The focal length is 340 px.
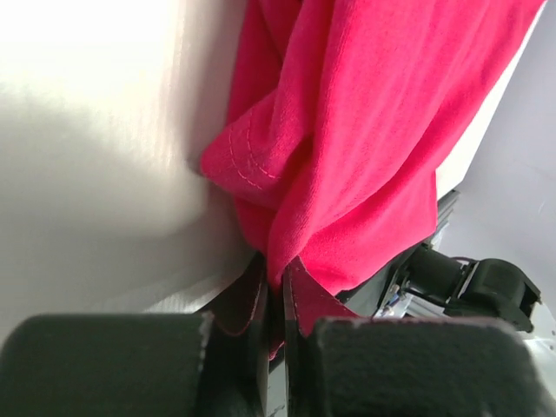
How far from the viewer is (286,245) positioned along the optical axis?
0.350 feet

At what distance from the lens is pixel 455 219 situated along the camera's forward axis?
73.4 centimetres

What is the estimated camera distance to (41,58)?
0.196ft

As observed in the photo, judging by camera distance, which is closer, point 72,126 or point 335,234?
point 72,126

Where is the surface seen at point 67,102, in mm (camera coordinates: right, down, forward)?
(-41, -22, 66)

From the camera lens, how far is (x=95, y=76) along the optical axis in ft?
0.22

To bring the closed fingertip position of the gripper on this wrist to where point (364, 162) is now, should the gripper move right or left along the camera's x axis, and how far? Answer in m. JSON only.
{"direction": "right", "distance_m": 0.035}

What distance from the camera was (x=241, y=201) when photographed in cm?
11.5

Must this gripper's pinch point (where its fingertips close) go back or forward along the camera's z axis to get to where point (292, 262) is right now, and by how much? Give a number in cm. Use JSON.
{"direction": "back", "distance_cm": 3.1}

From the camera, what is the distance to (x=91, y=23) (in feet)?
0.21

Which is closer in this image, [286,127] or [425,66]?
[286,127]

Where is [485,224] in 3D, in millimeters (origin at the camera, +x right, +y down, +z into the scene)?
(425, 22, 701)

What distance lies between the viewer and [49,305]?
0.08m

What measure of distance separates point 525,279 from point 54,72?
1.658 ft

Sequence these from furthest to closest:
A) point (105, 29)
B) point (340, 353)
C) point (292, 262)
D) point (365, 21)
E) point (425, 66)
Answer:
point (425, 66)
point (292, 262)
point (365, 21)
point (105, 29)
point (340, 353)

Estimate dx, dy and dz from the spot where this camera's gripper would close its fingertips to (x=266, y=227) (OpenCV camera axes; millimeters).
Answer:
(-3, -13, -33)

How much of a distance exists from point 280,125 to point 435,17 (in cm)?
9.1

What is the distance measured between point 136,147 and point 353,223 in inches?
4.14

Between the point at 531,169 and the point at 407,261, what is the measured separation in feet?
1.21

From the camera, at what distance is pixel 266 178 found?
0.10 metres

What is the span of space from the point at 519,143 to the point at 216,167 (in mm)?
718

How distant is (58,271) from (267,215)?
0.06 meters

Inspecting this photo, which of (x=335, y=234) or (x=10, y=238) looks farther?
(x=335, y=234)

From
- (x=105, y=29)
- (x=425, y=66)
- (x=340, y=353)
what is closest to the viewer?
(x=340, y=353)

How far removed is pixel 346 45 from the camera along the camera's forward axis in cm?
9.3

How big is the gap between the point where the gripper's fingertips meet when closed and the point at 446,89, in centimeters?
11.6

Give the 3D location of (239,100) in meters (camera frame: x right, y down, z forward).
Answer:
(-0.012, -0.033, 0.100)
